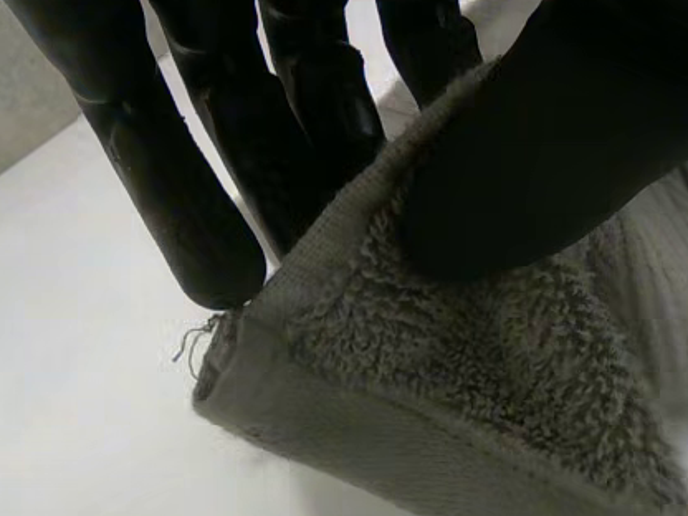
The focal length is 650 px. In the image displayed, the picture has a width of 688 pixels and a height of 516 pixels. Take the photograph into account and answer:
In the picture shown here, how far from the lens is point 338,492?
0.21 m

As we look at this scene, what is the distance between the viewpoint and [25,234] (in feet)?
1.77

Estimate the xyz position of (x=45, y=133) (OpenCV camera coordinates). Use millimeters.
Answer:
(-309, -129, 709)

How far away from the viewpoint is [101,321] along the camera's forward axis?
37.3 centimetres

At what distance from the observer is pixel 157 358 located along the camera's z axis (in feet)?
1.04

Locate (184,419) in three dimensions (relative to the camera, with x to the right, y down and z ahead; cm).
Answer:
(-6.7, 6.8, 27.4)

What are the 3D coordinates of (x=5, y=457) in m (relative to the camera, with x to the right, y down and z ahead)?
(-0.168, 0.099, 0.329)

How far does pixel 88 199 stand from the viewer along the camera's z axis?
1.711ft

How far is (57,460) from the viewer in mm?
304

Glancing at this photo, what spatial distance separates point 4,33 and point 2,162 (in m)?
0.13

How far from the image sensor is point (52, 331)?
0.40 metres

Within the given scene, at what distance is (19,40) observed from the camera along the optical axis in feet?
2.19

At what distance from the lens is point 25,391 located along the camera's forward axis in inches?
14.35
